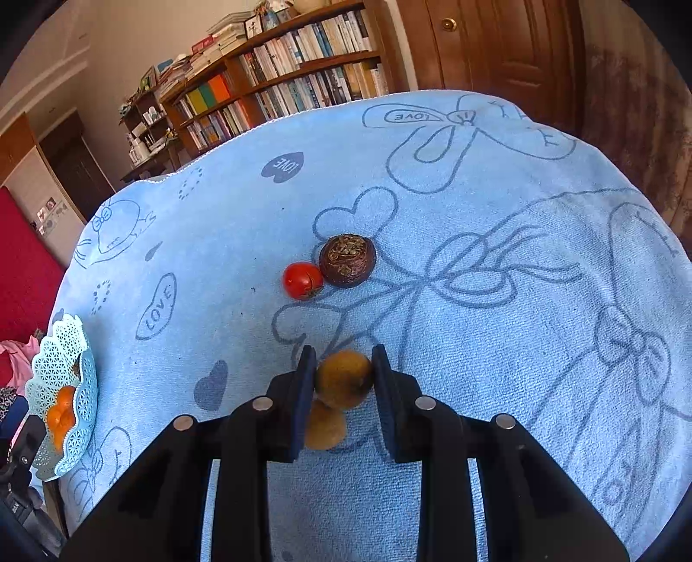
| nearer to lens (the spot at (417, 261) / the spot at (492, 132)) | spot at (417, 261) |
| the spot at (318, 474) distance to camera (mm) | 112 |
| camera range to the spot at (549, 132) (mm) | 215 |
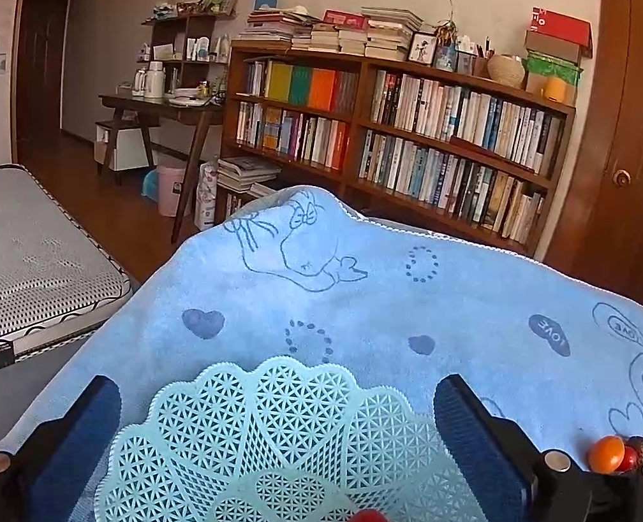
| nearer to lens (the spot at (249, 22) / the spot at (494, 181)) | spot at (494, 181) |
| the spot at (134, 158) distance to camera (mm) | 2820 |
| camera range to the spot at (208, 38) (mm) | 2203 |
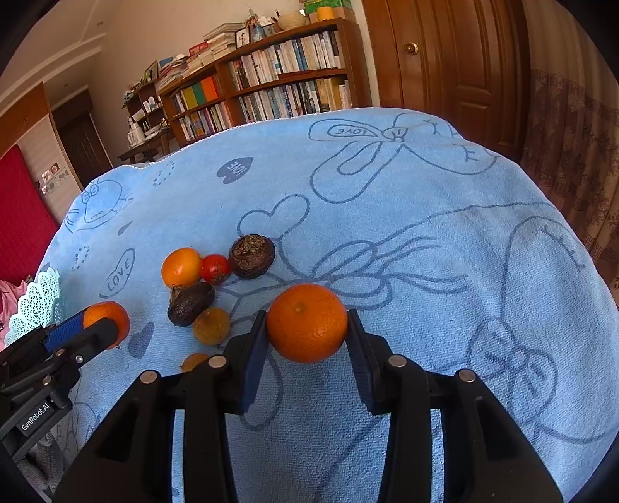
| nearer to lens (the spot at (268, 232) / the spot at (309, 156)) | spot at (268, 232) |
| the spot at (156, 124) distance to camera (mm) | 1878 |
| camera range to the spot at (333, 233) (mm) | 206 |
